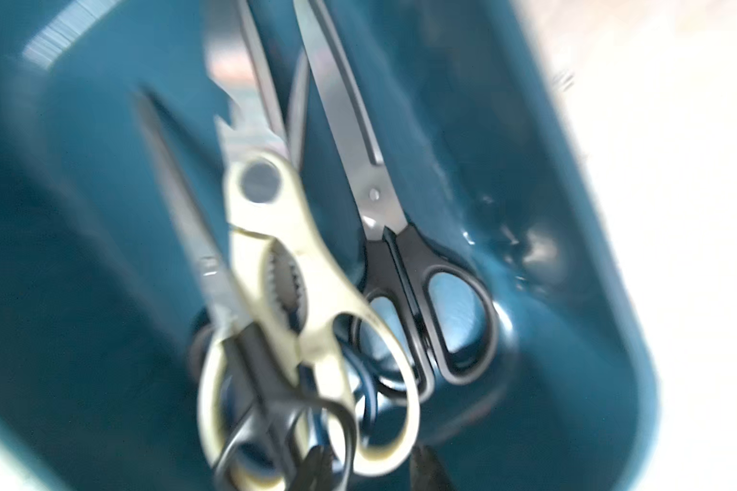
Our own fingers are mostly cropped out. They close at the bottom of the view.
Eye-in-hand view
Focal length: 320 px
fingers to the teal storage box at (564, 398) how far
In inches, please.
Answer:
3.3
